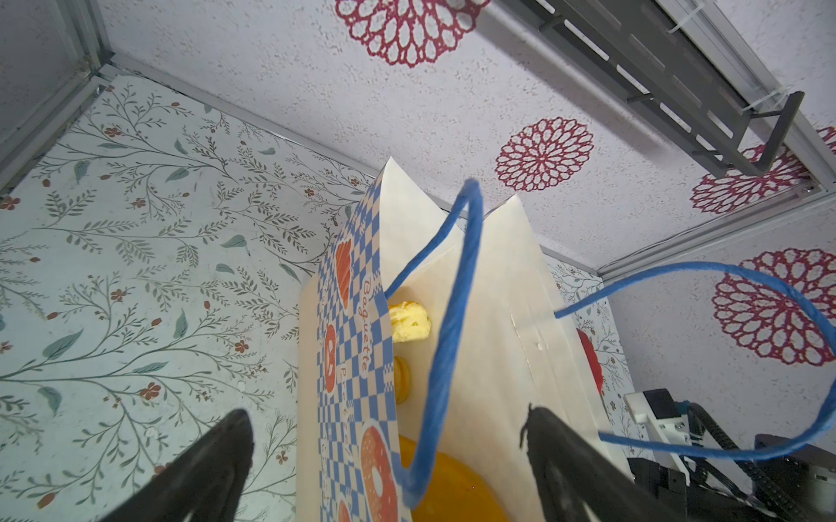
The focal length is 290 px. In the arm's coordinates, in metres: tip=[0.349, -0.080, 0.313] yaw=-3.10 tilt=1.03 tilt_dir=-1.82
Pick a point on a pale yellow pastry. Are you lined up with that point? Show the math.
Pale yellow pastry: pixel (407, 314)
Where the gripper would land, going straight down: (275, 430)
Error right in the image: about 0.118 m
Error up in the image: about 0.113 m
Image right, in the arm's axes = (cos(yaw), sin(yaw)) = (cos(-3.10), sin(-3.10)) = (-0.999, -0.042)
Image up, in the arm's axes = (-sin(yaw), cos(yaw)) = (0.042, -0.999)
Move = error right * image right + error up * image up = 0.118 * (-0.999, -0.042) + 0.113 * (0.042, -0.999) = (-0.113, -0.118) m
Target = tip + move = (0.349, -0.080) + (-0.113, -0.118) = (0.236, -0.198) m
Length of the move = sqrt((-0.113)^2 + (-0.118)^2) = 0.163 m
Lined up (within 0.02 m)? 0.163 >= 0.02, so no
